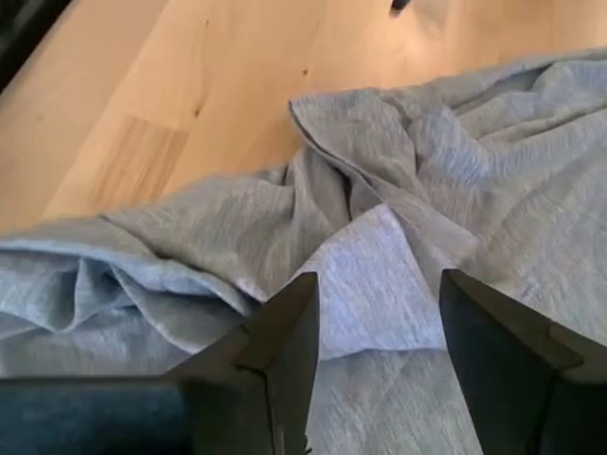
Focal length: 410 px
Do you think the point at (416, 63) or the point at (583, 383) is closer to the camera? Tell me briefly.
Answer:
Looks like the point at (583, 383).
What's nearer the camera in this picture, the point at (180, 66) or the point at (371, 295)? Tell me briefly.
Answer:
The point at (371, 295).
I want to know how far the point at (0, 425) is from the camera. Tell me briefly.
Answer:
3.7 cm or so.
